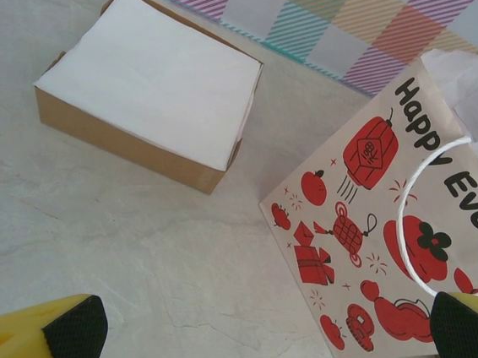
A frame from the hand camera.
Check whether the white-topped cardboard box measures more than 38cm from side to side.
A. No
B. Yes
A.
which of the white-topped cardboard box and the red bag @ column 368, row 154 does the camera see from farther away
A. the red bag
B. the white-topped cardboard box
B.
